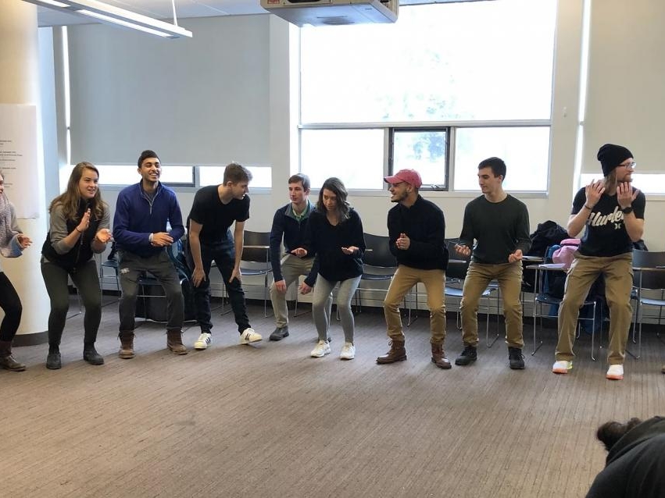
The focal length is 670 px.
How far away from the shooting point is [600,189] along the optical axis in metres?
4.64

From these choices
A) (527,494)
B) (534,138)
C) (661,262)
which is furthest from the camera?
(534,138)

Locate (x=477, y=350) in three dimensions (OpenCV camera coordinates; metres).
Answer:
(1.20, 0.84, 5.55)

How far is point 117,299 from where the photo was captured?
25.8ft

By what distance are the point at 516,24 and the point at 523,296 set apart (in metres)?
2.71

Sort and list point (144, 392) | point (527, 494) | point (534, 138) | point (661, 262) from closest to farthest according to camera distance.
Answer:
point (527, 494) → point (144, 392) → point (661, 262) → point (534, 138)

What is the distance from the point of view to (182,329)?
20.5ft

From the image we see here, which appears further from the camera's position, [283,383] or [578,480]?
[283,383]

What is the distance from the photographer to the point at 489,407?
415 centimetres

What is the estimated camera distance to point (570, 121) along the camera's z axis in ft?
21.2

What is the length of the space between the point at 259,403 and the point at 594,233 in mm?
2629

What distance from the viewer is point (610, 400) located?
14.1 feet

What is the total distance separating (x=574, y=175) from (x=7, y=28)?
5.18 m

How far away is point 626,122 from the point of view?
6.35 meters

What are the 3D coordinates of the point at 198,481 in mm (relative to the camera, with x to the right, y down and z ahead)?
(-621, 1079, 3119)

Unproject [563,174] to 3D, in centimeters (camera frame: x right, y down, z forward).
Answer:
(225, -73, 653)

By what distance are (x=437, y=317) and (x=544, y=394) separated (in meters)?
0.99

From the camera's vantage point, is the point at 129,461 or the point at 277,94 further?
the point at 277,94

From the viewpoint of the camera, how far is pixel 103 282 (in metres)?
8.20

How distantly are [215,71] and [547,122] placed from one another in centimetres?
367

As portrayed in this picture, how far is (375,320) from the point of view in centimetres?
688

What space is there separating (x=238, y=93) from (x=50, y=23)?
7.57 feet

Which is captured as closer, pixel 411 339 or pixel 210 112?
pixel 411 339
